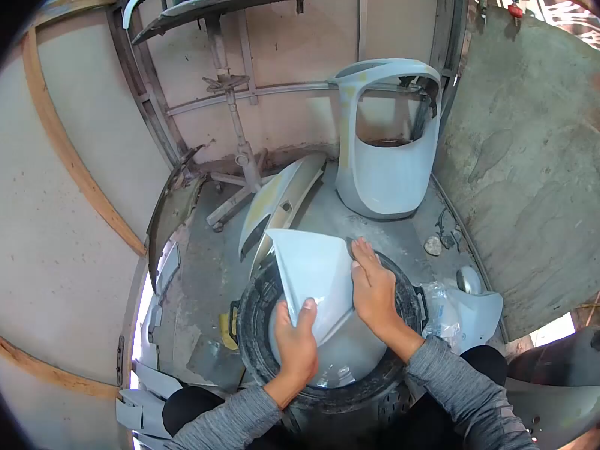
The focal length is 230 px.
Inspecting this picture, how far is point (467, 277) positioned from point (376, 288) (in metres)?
0.66

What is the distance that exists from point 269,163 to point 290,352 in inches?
40.42

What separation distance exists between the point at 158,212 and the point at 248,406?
96.6 cm

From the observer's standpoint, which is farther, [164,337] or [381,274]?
[164,337]

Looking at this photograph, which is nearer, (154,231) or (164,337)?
(164,337)

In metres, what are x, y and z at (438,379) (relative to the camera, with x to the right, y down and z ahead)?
(0.198, 0.225, 0.234)

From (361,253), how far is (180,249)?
0.90 metres

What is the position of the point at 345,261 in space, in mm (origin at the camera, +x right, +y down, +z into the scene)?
(72, 59, 365)

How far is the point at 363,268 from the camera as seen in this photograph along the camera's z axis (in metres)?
0.34

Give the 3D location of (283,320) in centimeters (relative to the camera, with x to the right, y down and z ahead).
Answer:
(-2.6, 14.2, 32.2)

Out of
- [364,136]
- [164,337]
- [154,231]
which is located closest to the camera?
[164,337]

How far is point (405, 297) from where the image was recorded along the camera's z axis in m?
0.55

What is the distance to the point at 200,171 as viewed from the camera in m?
1.24

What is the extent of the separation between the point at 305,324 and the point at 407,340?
0.511 ft

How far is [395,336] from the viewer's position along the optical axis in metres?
0.29

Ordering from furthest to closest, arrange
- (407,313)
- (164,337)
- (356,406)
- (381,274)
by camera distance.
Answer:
(164,337)
(407,313)
(356,406)
(381,274)

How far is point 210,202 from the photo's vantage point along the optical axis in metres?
1.13

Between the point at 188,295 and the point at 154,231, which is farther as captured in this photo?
the point at 154,231

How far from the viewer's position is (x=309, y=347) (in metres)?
0.29

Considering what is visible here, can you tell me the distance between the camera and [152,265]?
78.5 cm

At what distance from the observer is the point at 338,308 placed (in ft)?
1.11

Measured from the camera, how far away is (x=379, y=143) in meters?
1.20

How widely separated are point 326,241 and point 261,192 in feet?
1.94
